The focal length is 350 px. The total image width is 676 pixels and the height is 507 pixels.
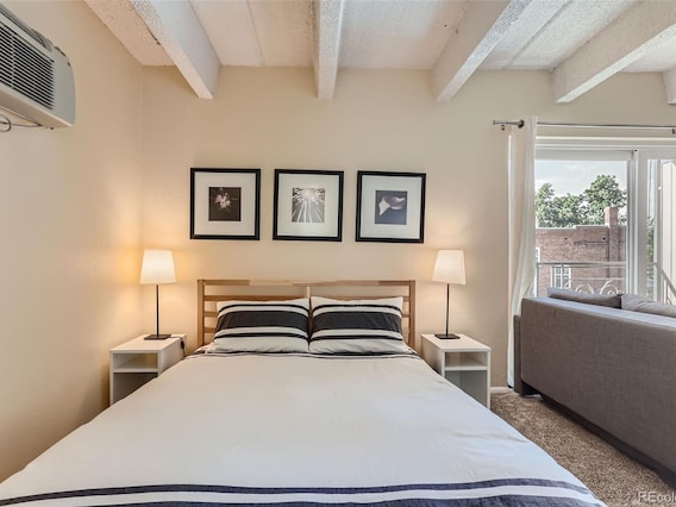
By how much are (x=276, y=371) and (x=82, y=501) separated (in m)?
1.09

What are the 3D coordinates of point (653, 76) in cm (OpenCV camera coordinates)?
(264, -148, 298)

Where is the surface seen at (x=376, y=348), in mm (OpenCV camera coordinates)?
(256, 627, 2343)

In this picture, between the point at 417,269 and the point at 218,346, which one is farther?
the point at 417,269

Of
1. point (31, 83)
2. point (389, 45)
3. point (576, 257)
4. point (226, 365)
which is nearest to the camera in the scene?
point (31, 83)

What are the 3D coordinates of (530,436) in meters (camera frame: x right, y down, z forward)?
(1.16, 1.11, 2.15)

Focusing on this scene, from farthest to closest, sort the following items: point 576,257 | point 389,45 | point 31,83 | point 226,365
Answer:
point 576,257 > point 389,45 > point 226,365 > point 31,83

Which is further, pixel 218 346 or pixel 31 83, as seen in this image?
pixel 218 346

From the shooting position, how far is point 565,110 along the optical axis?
2961 millimetres

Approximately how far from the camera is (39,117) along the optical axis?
62.9 inches

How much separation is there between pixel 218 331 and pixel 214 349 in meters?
0.14

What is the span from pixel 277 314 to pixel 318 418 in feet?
3.72

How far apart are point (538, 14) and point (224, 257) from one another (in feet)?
8.90

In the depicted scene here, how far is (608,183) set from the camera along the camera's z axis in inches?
123

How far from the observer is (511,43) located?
256 centimetres

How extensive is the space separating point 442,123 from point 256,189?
1.60 meters

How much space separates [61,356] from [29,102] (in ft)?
4.25

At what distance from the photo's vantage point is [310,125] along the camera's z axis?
2.83m

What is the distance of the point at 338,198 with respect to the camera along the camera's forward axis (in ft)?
9.25

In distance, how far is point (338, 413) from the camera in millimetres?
1415

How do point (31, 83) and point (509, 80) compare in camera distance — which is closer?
point (31, 83)

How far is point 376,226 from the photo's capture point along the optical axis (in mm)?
2863

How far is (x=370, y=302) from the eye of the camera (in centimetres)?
255
